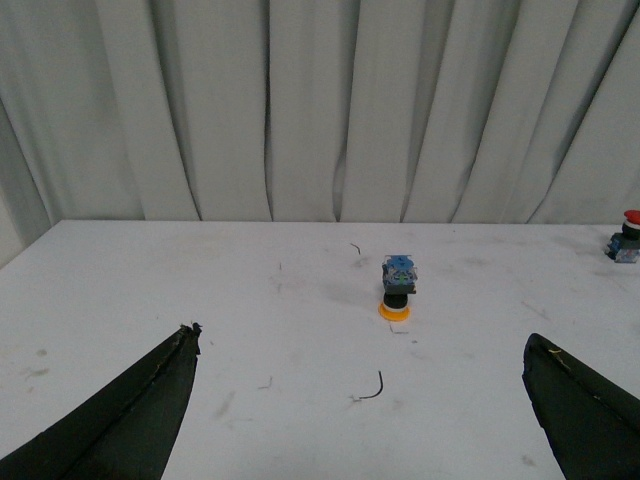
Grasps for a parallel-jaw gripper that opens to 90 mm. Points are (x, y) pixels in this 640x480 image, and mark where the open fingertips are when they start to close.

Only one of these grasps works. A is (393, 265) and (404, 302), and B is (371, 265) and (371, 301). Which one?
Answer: A

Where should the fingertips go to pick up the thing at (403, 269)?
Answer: [[373, 283], [422, 283]]

